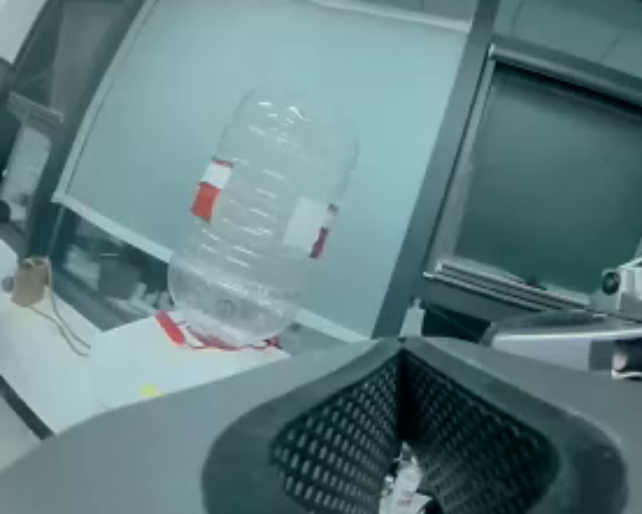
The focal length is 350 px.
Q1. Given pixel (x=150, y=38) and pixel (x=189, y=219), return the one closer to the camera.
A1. pixel (x=189, y=219)

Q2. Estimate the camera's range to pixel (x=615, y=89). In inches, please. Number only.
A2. 32.1

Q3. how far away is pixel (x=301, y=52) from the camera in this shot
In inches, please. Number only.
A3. 49.1

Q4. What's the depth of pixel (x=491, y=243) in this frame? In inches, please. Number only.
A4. 43.4

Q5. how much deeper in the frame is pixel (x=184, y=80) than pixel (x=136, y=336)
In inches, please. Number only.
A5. 32.2

